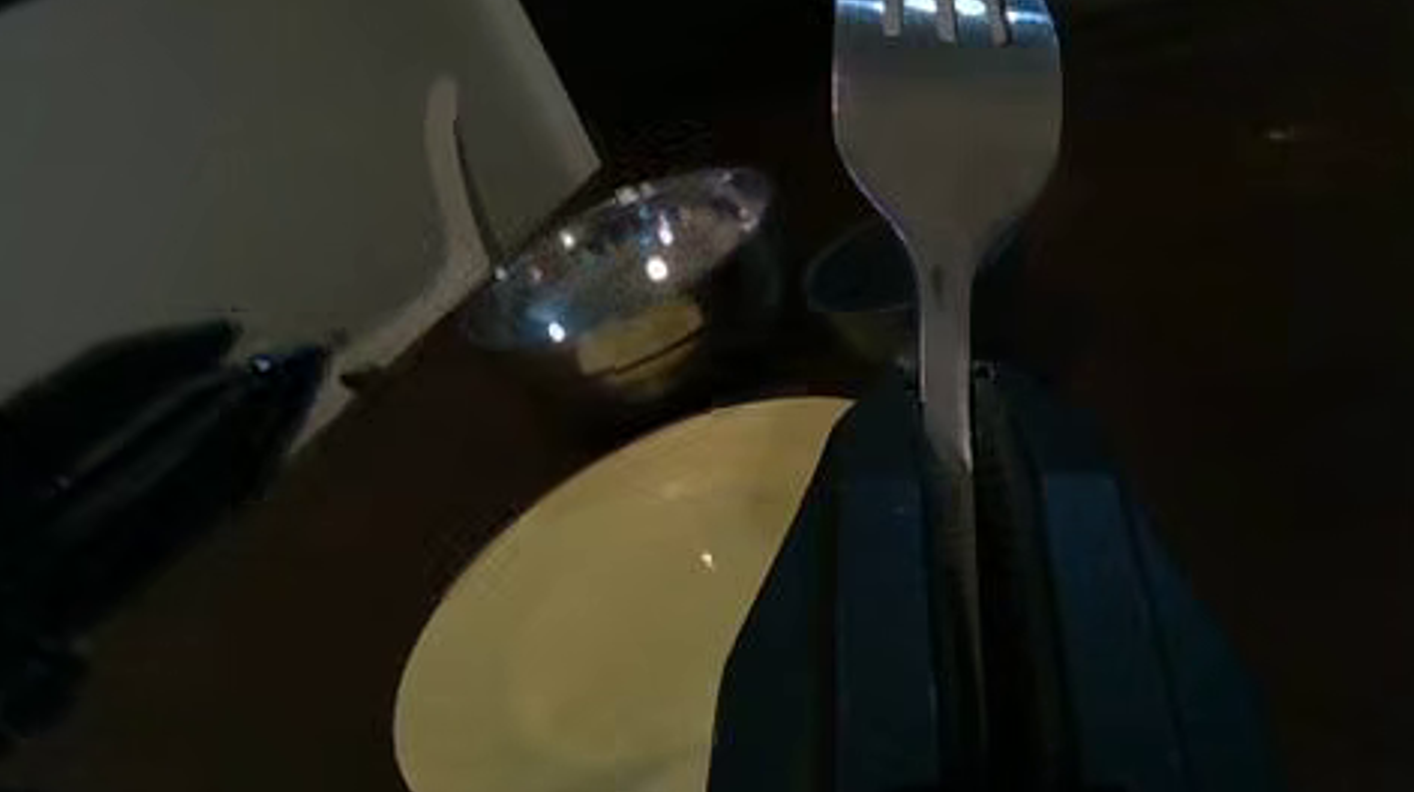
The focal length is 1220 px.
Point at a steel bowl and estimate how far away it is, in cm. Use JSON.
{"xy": [691, 307], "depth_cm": 53.3}
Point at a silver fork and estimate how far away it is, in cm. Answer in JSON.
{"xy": [944, 70], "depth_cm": 12.3}
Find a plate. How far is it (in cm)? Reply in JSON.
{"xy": [562, 670], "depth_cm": 41.5}
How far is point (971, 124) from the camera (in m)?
0.12
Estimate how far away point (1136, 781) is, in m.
0.06
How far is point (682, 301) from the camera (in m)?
0.53
